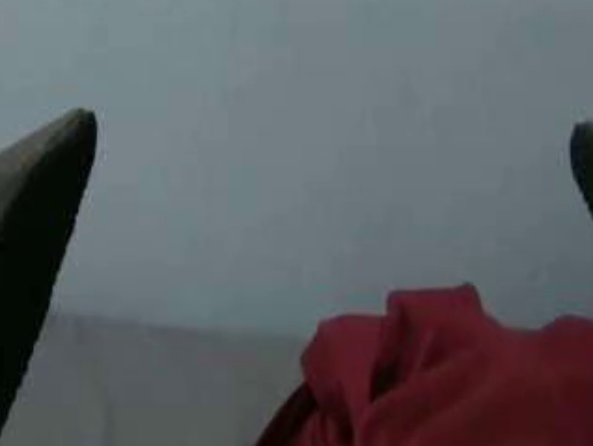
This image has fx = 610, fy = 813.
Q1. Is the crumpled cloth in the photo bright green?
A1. No, it's red.

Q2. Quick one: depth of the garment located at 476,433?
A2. 0.467 meters

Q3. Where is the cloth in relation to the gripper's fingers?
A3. The cloth is below and between the two gripper fingers in the view.

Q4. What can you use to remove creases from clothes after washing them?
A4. An iron or a steamer.

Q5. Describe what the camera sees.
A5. A crumpled red piece of fabric is bunched up at the lower right, in front of a plain, pale bluish-grey background. A dark gripper finger shows at the left edge and the tip of another at the right edge. The scene is dimly lit and a little blurry.

